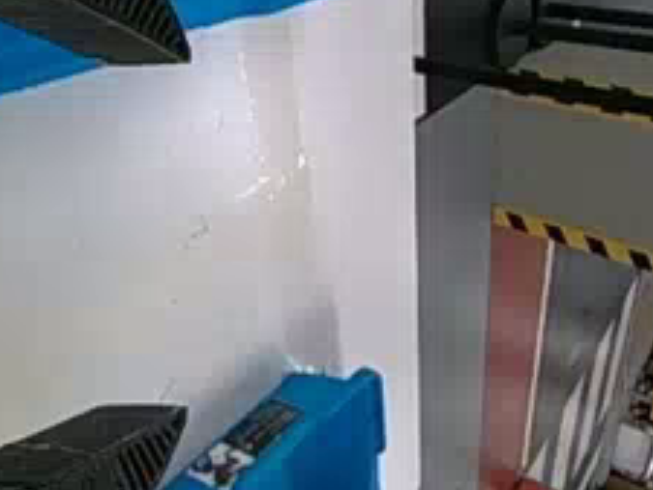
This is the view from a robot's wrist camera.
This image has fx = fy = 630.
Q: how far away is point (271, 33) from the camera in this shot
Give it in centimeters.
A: Roughly 43.1 centimeters.
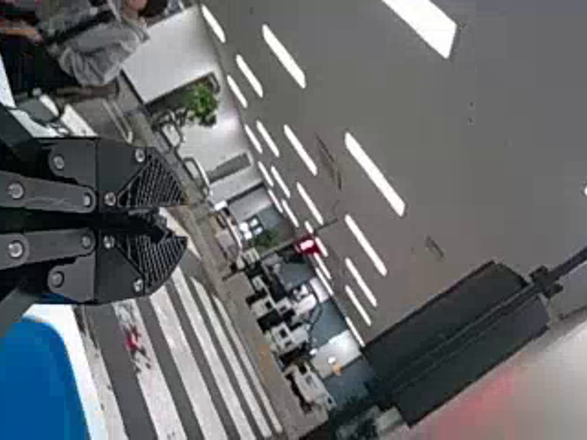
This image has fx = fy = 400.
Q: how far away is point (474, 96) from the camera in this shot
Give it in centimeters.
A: Roughly 264.2 centimeters.
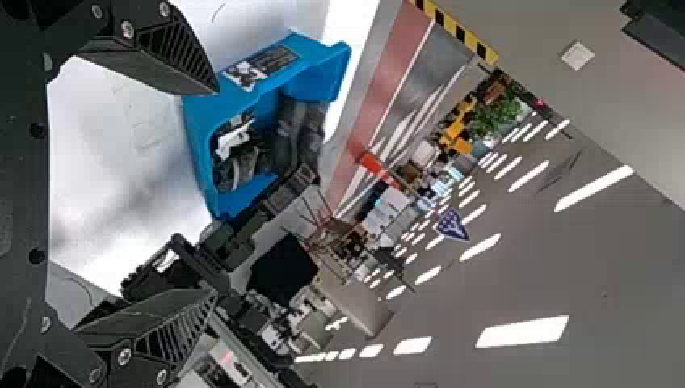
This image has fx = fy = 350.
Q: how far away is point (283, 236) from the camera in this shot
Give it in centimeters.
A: Roughly 493.7 centimeters.
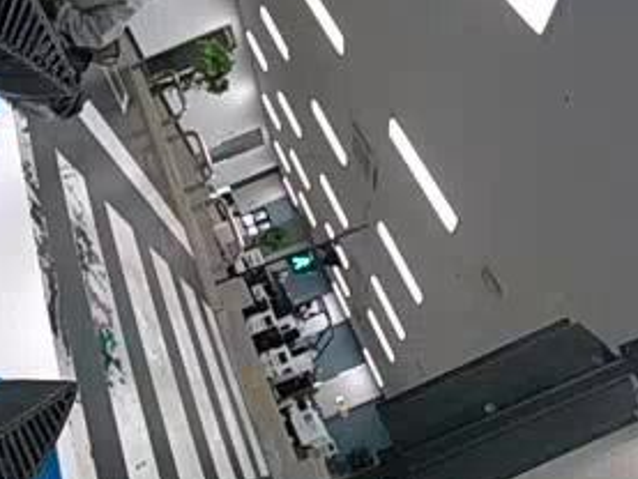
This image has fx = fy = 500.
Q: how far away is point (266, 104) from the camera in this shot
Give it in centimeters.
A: Roughly 809.0 centimeters.
